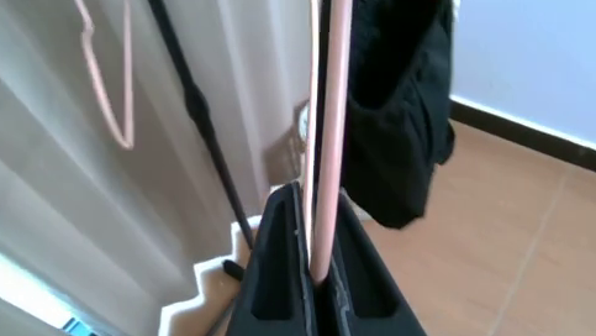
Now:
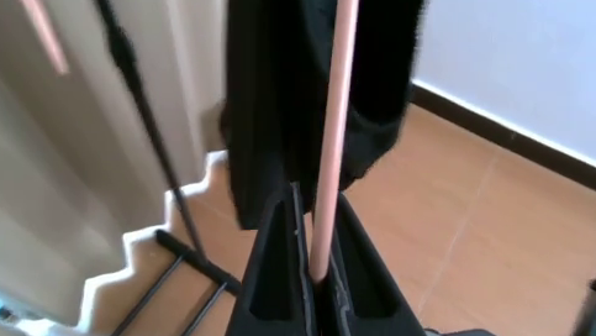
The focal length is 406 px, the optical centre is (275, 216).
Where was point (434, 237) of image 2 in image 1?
[502, 260]
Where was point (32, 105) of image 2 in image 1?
[120, 154]
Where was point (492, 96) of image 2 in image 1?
[555, 113]
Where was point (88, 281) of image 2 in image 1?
[164, 308]
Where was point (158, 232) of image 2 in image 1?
[226, 263]
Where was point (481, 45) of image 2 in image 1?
[538, 63]
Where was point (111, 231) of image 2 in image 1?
[184, 262]
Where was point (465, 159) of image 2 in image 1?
[530, 179]
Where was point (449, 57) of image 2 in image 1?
[505, 78]
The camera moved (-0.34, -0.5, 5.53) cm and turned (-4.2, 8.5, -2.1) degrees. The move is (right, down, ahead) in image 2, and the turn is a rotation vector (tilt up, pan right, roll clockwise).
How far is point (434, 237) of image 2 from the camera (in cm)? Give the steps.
In image 1: (502, 260)
Lens distortion: small
Corrected for the turn = (502, 260) rotated by (4.2, -8.5, 2.1) degrees = (426, 235)
Disparity in x = 426 - 434 = -8 px, too small to triangulate
Depth by eye ~ 130.1 cm
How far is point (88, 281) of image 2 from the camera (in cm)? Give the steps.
In image 1: (164, 308)
Lens distortion: small
Corrected for the turn = (164, 308) rotated by (4.2, -8.5, 2.1) degrees = (95, 276)
Disparity in x = 95 - 88 = 7 px, too small to triangulate
Depth by eye ~ 117.2 cm
